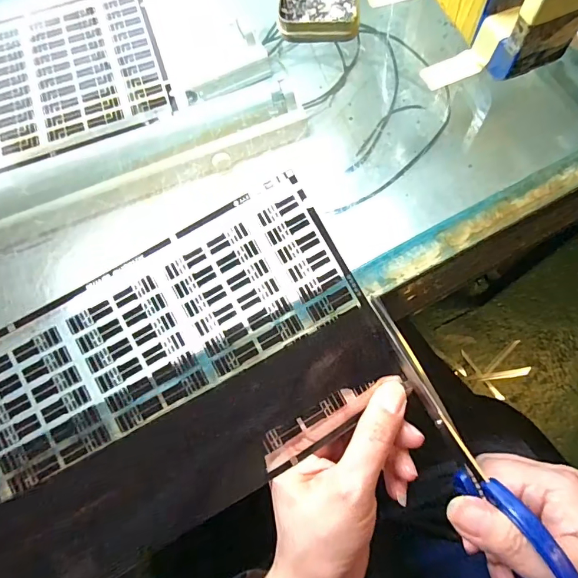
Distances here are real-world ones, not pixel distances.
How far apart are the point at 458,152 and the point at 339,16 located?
218 mm

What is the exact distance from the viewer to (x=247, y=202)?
0.239m

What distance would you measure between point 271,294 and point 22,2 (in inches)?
26.53

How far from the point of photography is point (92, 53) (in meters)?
0.327

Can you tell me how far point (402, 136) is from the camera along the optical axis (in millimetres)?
466

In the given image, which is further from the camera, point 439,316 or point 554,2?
point 439,316

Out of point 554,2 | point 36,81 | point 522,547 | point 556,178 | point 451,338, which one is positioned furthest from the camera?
point 451,338

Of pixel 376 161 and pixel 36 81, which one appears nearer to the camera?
pixel 36 81

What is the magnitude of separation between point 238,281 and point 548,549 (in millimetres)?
191

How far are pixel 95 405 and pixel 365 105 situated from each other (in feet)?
1.363

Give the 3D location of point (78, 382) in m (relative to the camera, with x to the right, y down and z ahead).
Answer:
(-0.111, 0.049, 0.249)

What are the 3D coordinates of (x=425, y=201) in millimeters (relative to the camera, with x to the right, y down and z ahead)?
(150, -95, 438)

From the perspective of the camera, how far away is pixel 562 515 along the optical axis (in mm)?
200

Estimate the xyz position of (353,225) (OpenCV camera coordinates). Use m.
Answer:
(0.069, -0.068, 0.433)

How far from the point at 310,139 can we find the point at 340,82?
94mm

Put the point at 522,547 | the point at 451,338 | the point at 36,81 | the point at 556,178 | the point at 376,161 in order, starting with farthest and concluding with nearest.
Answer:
the point at 451,338 → the point at 376,161 → the point at 36,81 → the point at 556,178 → the point at 522,547

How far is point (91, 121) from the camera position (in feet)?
1.008

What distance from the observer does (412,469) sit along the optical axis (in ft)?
0.756

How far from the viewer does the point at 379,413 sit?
0.229 metres

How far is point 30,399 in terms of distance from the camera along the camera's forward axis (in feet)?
0.820

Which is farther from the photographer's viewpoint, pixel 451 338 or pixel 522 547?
pixel 451 338

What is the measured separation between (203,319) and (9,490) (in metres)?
0.130

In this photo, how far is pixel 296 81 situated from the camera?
502 mm
